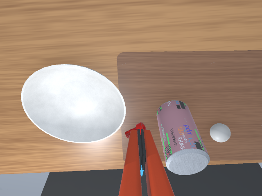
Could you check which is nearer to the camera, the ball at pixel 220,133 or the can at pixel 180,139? The can
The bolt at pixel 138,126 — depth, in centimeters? 36.5 centimeters
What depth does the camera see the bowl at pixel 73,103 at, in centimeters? 34.3 centimeters
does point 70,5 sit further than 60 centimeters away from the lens No
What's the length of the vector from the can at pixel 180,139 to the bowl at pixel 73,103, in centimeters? 21.0 centimeters
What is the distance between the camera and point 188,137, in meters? 0.266 meters
